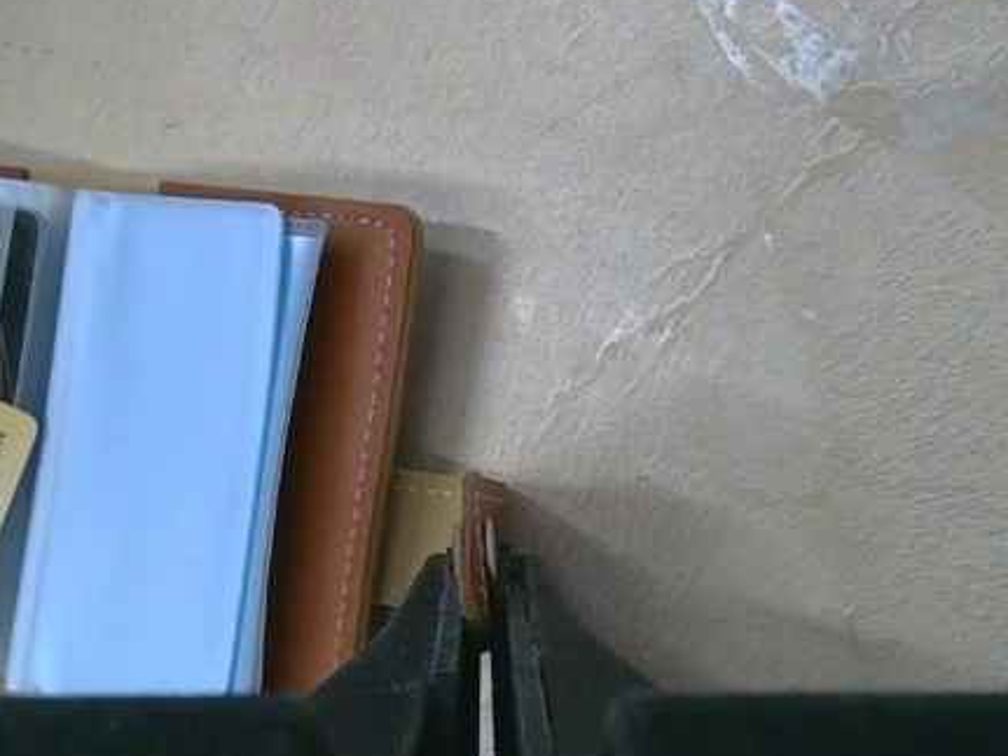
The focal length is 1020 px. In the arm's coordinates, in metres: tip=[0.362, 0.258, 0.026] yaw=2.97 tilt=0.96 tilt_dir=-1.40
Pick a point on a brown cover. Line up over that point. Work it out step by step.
Brown cover: at (328, 492)
Spot straight below the gripper: (522, 529)
Gap right in the image: about -0.025 m
Gap up in the image: about 0.006 m
Image right, in the arm's axes = (cos(yaw), sin(yaw)) = (cos(2.97), sin(2.97)) = (-0.985, 0.171)
Image up, in the arm's axes = (-sin(yaw), cos(yaw)) = (-0.171, -0.985)
Move = gap right * image right + gap up * image up = -0.025 * (-0.985, 0.171) + 0.006 * (-0.171, -0.985) = (0.024, -0.010) m
Goal = tip + move = (0.362, 0.258) + (0.024, -0.010) = (0.386, 0.248) m
Length of the move = sqrt(0.024^2 + (-0.010)^2) = 0.026 m
Lined up already (within 0.02 m)? 0.026 >= 0.02, so no
